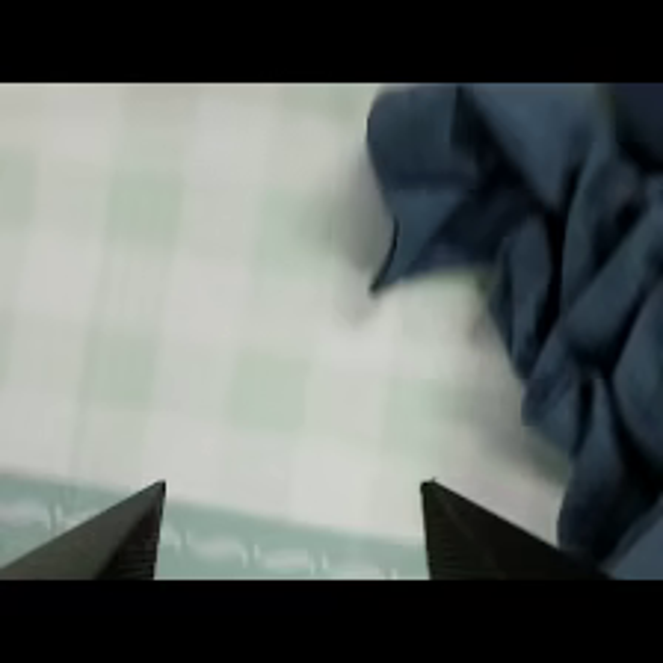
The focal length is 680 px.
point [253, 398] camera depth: 0.357 metres
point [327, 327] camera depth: 0.355 metres
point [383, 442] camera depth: 0.353 metres
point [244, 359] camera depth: 0.357 metres
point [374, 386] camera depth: 0.353 metres
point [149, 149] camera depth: 0.359 metres
